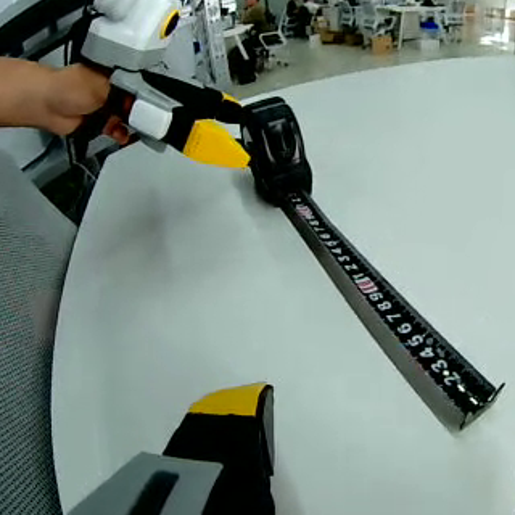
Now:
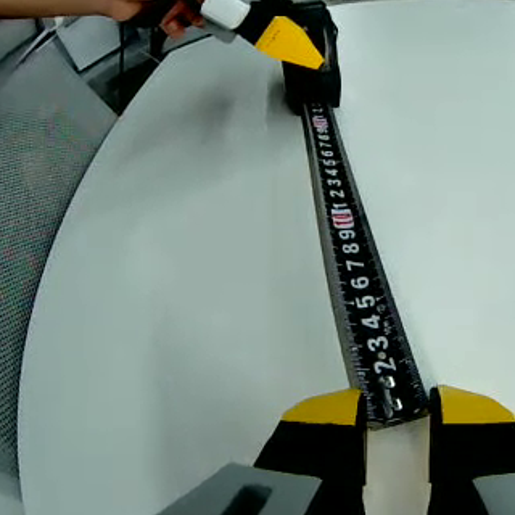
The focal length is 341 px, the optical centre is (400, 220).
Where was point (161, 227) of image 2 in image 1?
[180, 327]
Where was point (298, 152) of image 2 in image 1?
[292, 237]
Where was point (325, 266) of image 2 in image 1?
[365, 323]
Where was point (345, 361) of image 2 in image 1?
[413, 386]
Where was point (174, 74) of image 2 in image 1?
[119, 180]
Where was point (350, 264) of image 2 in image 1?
[390, 317]
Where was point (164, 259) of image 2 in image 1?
[199, 356]
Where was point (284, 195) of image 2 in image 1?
[295, 275]
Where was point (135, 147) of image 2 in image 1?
[111, 254]
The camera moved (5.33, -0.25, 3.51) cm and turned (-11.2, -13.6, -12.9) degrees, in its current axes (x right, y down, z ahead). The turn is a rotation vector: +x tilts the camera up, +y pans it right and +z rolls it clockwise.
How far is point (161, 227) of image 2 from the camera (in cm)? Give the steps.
In image 1: (180, 327)
Lens distortion: too large to triangulate
Depth ≈ 18.7 cm
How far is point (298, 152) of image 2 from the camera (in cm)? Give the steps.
In image 1: (292, 237)
Lens distortion: small
With the camera's turn undone = (292, 237) rotated by (11.2, 13.6, 12.9) degrees = (381, 156)
Disparity in x = 381 − 298 = 83 px
Pixels from centre = 381 − 400 = -19 px
Depth = (focal length × move right − pixels from centre × move ahead) ÷ disparity = (341 × 5.33 − (-19) × 3.51) ÷ 83 = (1817.53 − (-66.69)) ÷ 83 = 1884.22 ÷ 83 = 22.7 cm
